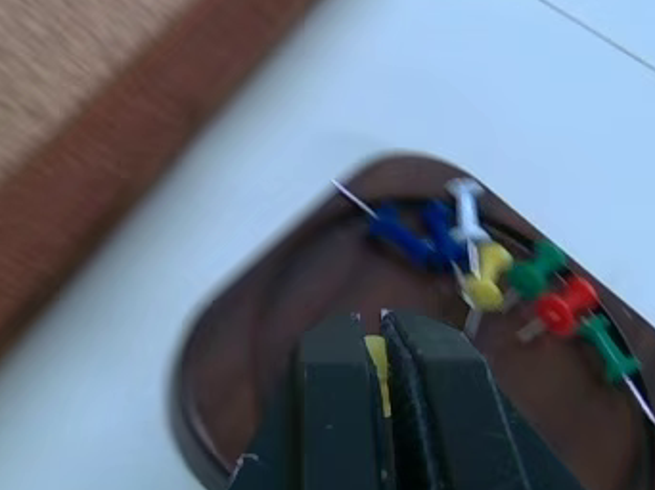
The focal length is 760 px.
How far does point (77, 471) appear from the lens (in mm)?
115

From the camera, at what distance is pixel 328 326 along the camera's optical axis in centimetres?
8.7

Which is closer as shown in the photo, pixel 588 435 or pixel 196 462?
pixel 196 462

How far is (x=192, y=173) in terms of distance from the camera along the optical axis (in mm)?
153

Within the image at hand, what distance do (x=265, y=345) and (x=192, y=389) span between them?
1.7 centimetres

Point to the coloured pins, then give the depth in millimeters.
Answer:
(514, 280), 161 millimeters

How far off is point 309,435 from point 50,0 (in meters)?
0.130

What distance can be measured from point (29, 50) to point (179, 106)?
32 millimetres

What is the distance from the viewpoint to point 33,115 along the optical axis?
5.65 inches

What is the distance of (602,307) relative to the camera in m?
0.167

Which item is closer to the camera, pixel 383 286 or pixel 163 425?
pixel 163 425

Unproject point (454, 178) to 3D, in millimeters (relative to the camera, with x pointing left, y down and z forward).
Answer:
(-29, -15, 172)

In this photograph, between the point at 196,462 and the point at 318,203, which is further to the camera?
the point at 318,203

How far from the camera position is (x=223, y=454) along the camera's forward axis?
120mm

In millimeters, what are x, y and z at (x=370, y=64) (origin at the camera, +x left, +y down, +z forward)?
(-11, -45, 190)

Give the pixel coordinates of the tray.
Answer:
[265,326]

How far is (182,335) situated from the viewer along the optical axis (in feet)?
0.437

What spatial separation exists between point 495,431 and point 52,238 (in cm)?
8.9

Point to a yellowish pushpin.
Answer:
[378, 356]

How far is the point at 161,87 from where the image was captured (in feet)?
0.518
